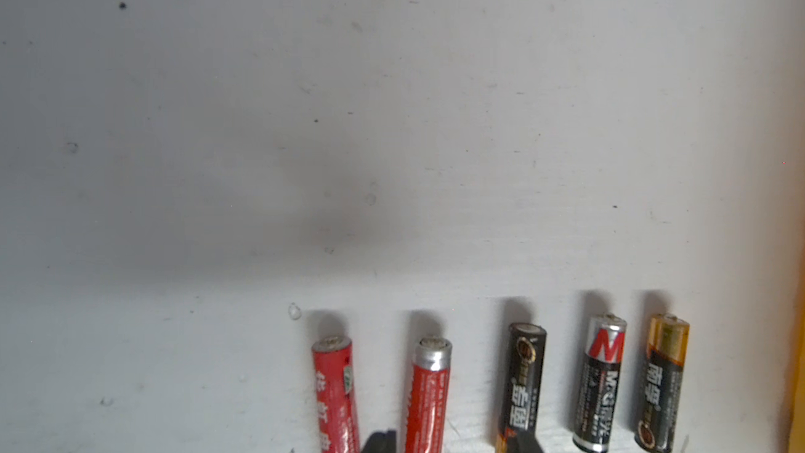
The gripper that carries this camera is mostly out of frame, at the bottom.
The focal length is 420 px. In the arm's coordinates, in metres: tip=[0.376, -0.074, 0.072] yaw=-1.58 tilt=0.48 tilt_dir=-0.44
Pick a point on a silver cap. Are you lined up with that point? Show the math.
Silver cap: pixel (433, 354)
Where the gripper would land: (426, 368)
Error right in the picture ≈ 0.003 m
Error up in the picture ≈ 0.004 m
Picture right, in the arm's axes = (cos(yaw), sin(yaw)) = (cos(-1.58), sin(-1.58)) = (-0.009, -1.000)
Picture up, in the arm's axes = (-sin(yaw), cos(yaw)) = (1.000, -0.009)
Move = error right · picture right + error up · picture up = 0.003 · (-0.009, -1.000) + 0.004 · (1.000, -0.009) = (0.004, -0.003) m
Goal = tip + move = (0.376, -0.074) + (0.004, -0.003) = (0.380, -0.077) m
Length of the move = √(0.004² + (-0.003)²) = 0.005 m
Lined up (within 0.02 m)? 0.005 < 0.02, so yes
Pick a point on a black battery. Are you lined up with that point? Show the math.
Black battery: pixel (522, 389)
Where the gripper would land: (426, 368)
Error right in the picture ≈ 0.035 m
Error up in the picture ≈ -0.009 m
Picture right, in the arm's axes = (cos(yaw), sin(yaw)) = (cos(-1.58), sin(-1.58)) = (-0.009, -1.000)
Picture up, in the arm's axes = (-sin(yaw), cos(yaw)) = (1.000, -0.009)
Move = error right · picture right + error up · picture up = 0.035 · (-0.009, -1.000) + (-0.009) · (1.000, -0.009) = (-0.009, -0.035) m
Goal = tip + move = (0.376, -0.074) + (-0.009, -0.035) = (0.367, -0.109) m
Length of the move = √((-0.009)² + (-0.035)²) = 0.036 m
Lined up (within 0.02 m)? 0.036 ≥ 0.02, so no
